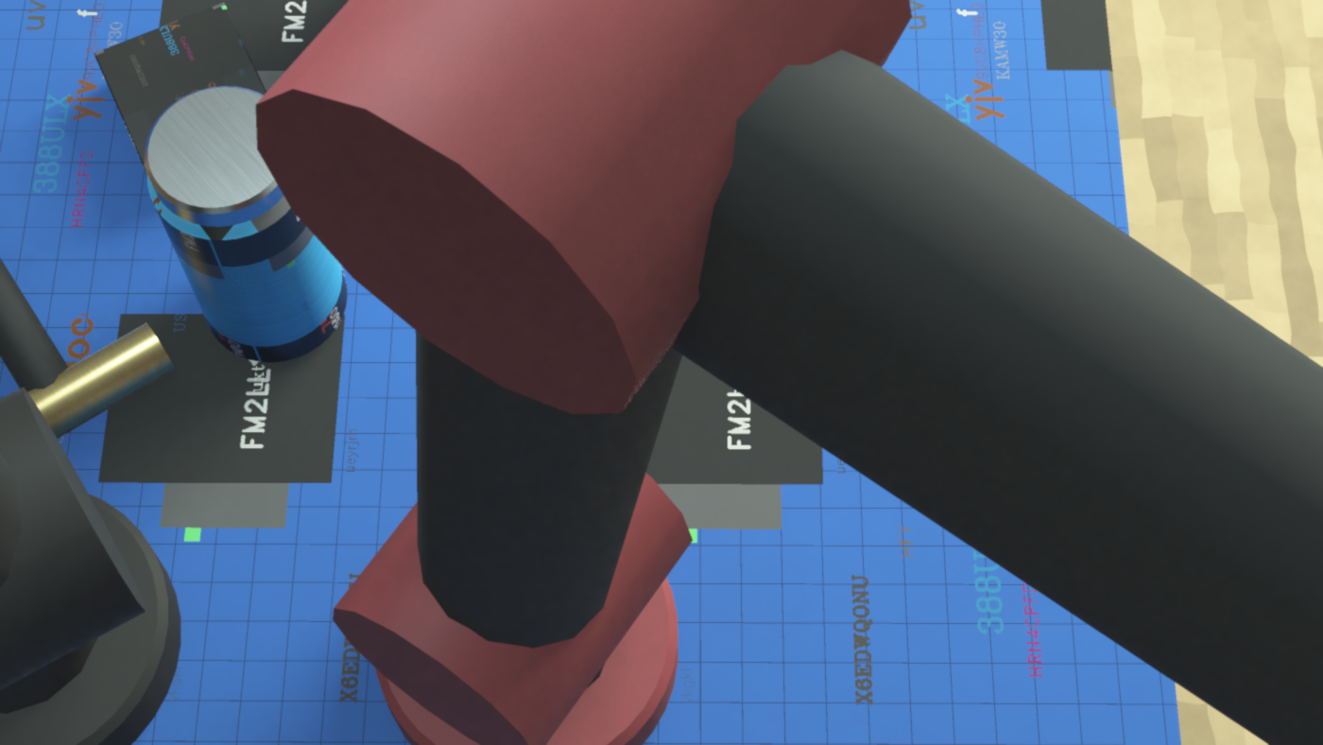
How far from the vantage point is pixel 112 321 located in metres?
1.05

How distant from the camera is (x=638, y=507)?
2.810 feet

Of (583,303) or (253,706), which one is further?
(253,706)

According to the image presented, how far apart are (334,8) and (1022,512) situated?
75.0 centimetres

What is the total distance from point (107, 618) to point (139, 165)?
1.012ft

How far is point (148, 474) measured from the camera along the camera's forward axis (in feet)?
3.33

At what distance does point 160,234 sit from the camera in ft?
3.52

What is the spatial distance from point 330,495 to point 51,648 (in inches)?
7.15

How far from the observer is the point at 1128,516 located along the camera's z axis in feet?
1.50

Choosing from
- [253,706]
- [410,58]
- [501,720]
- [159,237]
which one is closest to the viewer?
[410,58]

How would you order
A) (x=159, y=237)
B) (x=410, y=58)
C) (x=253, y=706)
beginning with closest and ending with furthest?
(x=410, y=58), (x=253, y=706), (x=159, y=237)

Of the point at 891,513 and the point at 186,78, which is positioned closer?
the point at 891,513

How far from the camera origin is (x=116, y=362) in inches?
39.87

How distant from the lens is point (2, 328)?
1023 millimetres

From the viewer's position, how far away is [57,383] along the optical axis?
3.308ft

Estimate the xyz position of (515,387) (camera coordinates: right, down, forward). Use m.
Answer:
(-0.035, 0.004, 0.503)

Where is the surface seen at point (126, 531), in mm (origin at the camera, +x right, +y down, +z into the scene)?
(-246, 73, 965)

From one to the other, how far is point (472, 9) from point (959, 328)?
4.86 inches

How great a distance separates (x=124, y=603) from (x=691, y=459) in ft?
0.93

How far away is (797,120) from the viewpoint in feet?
1.48

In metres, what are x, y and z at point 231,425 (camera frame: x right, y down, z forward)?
(-0.210, 0.026, 1.026)

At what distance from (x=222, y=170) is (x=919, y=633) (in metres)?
0.38

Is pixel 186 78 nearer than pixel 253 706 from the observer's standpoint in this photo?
No
